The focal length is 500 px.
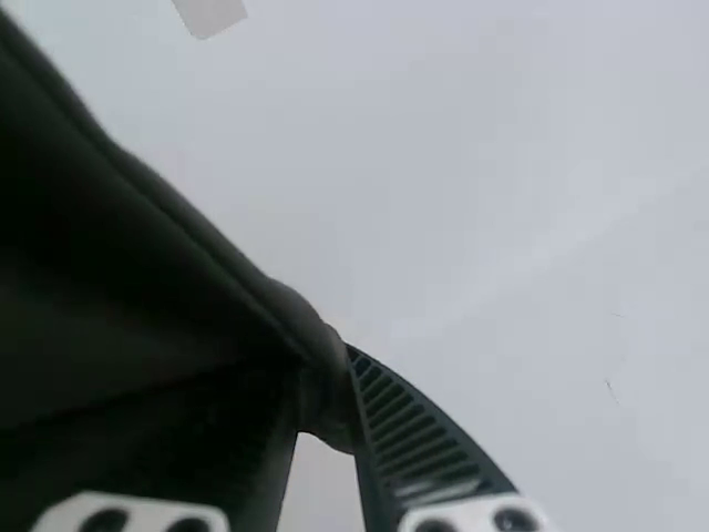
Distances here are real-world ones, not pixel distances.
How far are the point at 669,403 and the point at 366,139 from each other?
17.15 inches

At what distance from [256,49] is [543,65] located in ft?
0.949

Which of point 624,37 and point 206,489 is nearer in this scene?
point 206,489

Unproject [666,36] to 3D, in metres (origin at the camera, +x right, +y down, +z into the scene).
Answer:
(0.294, -0.226, 0.490)

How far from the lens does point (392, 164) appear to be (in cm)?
52.4

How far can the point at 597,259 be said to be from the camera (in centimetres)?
53.2

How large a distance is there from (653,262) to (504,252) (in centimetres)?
15.4

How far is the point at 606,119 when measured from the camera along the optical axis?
506mm

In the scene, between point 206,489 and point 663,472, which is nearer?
point 206,489

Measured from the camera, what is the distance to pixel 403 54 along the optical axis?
505mm

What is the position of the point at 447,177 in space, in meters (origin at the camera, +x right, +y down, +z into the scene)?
(0.085, -0.093, 0.524)

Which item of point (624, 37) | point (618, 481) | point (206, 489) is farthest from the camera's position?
point (618, 481)

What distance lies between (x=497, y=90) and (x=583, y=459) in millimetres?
412

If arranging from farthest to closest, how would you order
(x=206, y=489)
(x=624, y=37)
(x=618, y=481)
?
(x=618, y=481), (x=624, y=37), (x=206, y=489)

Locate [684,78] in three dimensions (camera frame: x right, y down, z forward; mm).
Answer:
(315, -187, 495)

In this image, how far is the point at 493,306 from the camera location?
54.5 centimetres

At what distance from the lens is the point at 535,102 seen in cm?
50.7

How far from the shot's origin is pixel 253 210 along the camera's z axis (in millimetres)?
539

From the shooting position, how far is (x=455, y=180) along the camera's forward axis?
0.524 m

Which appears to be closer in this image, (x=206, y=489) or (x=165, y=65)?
(x=206, y=489)

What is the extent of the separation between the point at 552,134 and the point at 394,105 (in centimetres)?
16.3

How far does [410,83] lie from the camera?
1.671 feet

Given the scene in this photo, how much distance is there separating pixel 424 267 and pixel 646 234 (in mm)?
232
